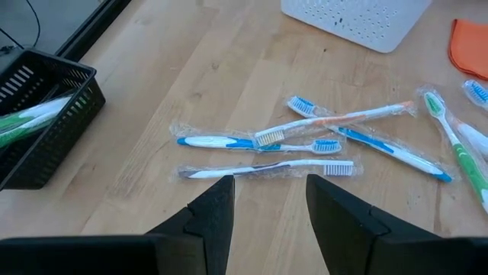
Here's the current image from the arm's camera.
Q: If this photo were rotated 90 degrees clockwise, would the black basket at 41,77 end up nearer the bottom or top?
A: top
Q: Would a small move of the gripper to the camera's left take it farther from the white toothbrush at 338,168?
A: yes
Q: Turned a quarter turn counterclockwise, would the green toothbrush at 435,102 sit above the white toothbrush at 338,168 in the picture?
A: yes
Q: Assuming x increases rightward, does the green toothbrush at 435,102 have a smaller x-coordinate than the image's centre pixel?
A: no
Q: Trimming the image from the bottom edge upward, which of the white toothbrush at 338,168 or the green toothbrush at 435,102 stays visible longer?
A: the green toothbrush
